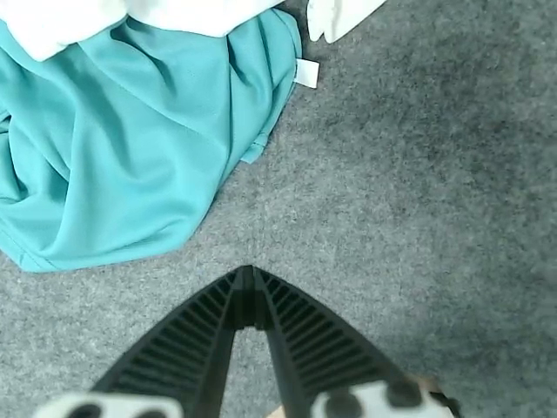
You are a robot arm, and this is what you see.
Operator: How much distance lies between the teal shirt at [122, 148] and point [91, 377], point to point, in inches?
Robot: About 6.1 inches.
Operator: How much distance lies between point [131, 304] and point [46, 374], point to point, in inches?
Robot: About 3.2 inches.
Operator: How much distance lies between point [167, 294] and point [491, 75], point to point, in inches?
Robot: About 8.5 inches.
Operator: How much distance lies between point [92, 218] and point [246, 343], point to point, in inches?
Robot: About 4.5 inches.
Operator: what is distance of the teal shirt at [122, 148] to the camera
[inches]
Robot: About 8.1 inches from the camera.
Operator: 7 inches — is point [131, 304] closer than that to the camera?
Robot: No
